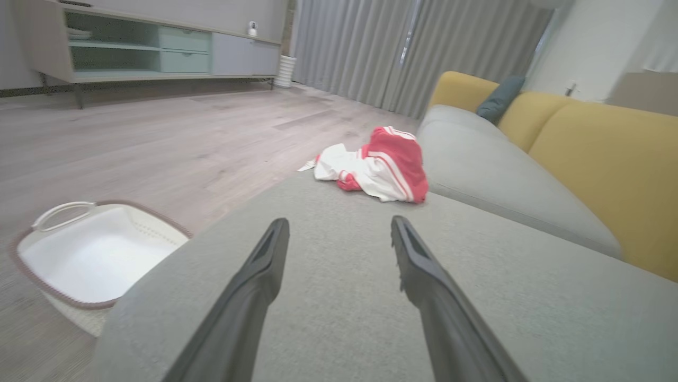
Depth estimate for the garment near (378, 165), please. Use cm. 43.7 cm
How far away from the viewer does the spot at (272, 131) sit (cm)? 176.6 cm
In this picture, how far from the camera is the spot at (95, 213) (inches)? 23.1 in
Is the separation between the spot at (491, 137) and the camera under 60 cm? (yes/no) no
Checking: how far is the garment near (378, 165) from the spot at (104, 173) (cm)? 107.8 cm
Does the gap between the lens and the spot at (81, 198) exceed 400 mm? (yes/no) yes
